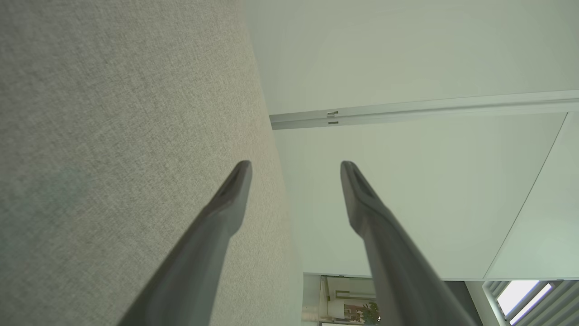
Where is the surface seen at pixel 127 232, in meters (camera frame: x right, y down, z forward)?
(-0.105, 0.050, 0.137)

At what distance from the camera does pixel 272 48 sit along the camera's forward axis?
670mm

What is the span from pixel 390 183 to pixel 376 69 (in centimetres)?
46.2

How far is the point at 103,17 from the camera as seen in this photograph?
0.409 feet

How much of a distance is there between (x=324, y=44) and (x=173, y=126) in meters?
0.590

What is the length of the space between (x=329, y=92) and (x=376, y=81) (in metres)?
0.145

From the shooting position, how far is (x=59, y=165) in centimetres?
10.4

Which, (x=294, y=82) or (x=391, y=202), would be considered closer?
(x=294, y=82)

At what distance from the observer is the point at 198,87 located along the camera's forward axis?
209mm

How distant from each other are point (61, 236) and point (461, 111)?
90.3cm

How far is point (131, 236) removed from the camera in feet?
0.457

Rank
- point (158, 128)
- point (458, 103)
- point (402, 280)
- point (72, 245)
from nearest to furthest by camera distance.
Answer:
point (402, 280), point (72, 245), point (158, 128), point (458, 103)

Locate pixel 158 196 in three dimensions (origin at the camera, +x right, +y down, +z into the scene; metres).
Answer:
(-0.097, 0.031, 0.160)

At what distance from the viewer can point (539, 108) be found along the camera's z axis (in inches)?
24.99

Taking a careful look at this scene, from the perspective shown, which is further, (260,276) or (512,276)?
(512,276)

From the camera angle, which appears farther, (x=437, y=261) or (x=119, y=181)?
(x=437, y=261)

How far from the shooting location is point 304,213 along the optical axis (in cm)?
105.7

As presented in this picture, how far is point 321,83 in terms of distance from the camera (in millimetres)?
709

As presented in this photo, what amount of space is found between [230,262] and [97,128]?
19.0 cm

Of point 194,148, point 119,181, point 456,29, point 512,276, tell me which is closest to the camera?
point 119,181

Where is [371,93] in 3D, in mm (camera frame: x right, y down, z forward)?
(255, -195, 704)

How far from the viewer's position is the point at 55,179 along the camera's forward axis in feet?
0.337

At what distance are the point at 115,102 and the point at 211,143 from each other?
98mm
